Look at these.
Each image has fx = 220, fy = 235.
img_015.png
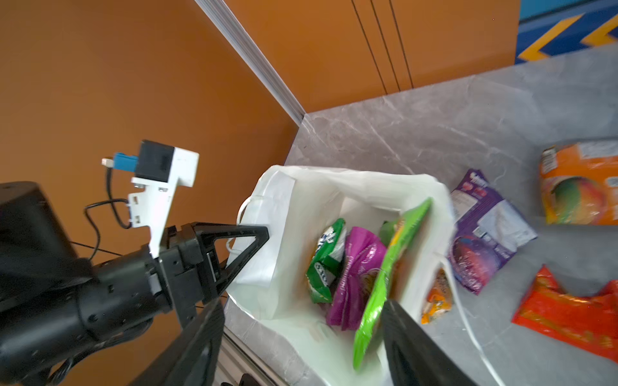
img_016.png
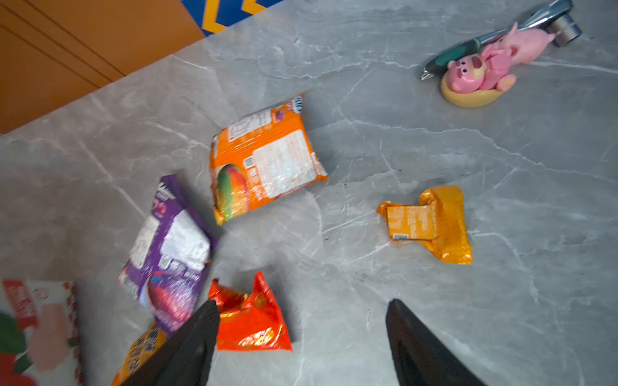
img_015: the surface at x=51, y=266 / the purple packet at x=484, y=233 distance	0.482 metres.
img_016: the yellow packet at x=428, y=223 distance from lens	0.213 metres.
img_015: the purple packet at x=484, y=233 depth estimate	0.328 metres.
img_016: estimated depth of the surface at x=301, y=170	0.243 metres.
